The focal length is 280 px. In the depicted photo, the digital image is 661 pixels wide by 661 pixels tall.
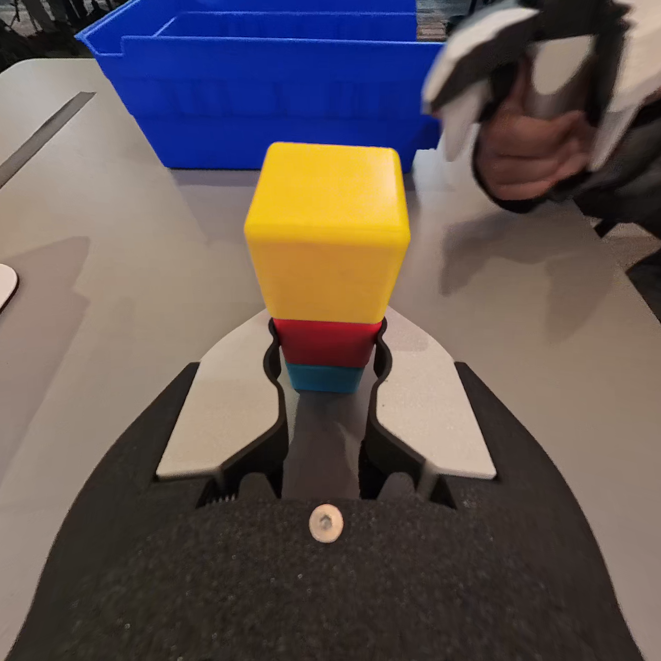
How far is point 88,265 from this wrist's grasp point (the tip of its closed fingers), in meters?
0.222

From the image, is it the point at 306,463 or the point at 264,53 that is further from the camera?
the point at 264,53

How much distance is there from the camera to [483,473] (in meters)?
0.060

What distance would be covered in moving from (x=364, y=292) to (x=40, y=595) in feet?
0.288

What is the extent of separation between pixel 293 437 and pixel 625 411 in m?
0.201

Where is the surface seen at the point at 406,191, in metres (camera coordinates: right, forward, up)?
(0.077, 0.280, 0.140)

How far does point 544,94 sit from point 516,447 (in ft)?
0.695

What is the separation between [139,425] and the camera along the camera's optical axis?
71 millimetres

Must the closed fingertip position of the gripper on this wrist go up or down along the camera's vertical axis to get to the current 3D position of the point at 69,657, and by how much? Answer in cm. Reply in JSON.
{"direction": "down", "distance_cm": 5.2}

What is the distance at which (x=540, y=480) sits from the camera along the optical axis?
0.059 metres

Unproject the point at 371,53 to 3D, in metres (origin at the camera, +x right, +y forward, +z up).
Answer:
(0.031, 0.206, 0.206)

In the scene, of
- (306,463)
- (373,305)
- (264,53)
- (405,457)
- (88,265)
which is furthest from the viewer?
(88,265)

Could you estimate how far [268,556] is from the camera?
0.148 ft

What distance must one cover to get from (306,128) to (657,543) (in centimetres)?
36.4

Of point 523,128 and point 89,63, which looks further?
point 89,63

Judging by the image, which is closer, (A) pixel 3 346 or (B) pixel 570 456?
(B) pixel 570 456

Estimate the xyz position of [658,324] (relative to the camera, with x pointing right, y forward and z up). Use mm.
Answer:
(236, 200, 4)

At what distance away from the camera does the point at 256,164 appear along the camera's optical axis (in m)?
0.290

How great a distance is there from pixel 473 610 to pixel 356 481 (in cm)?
11.8

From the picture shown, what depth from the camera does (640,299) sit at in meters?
0.211

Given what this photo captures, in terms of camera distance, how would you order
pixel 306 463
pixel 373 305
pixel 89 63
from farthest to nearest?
pixel 89 63 > pixel 306 463 > pixel 373 305

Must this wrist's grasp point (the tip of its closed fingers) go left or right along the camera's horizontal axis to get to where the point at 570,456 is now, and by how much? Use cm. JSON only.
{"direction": "right", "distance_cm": 13.6}

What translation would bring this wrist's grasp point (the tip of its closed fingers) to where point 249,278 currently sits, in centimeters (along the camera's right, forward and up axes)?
(-6.4, 8.0, 3.2)

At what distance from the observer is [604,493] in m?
0.146

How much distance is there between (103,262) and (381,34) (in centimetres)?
41.1

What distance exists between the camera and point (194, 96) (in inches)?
9.27

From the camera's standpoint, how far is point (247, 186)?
0.286m
